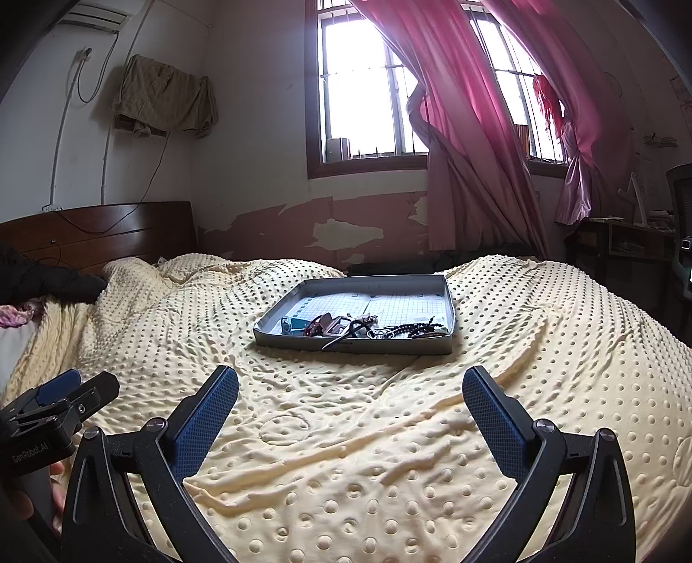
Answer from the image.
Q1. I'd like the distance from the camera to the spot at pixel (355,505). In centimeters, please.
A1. Around 14.7 cm

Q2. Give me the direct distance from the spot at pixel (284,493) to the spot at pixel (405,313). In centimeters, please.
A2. Around 39.9 cm

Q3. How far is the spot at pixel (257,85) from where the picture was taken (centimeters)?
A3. Around 126.3 cm

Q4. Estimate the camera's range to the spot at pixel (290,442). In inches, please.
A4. Around 8.9 in

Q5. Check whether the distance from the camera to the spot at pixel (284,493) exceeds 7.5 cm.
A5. Yes

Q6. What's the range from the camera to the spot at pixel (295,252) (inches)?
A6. Around 58.4 in

